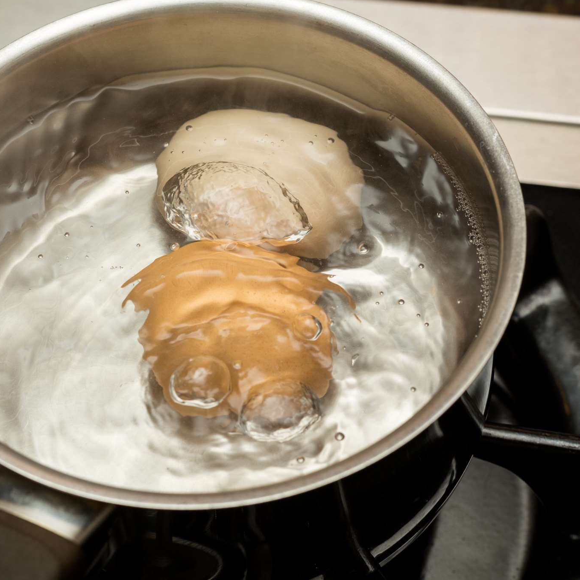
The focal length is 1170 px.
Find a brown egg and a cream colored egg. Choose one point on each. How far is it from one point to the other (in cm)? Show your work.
Brown egg: pixel (233, 326), depth ≈ 29.0 cm
Cream colored egg: pixel (281, 161), depth ≈ 32.7 cm
Gap across the image ≈ 4.7 cm
Depth gap = 32.7 − 29.0 = 3.7 cm
Total distance = √(gap across the image² + depth gap²) = √(4.7² + 3.7²) = 6.0 cm
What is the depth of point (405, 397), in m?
0.283
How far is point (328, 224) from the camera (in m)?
0.317
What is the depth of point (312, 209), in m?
0.319
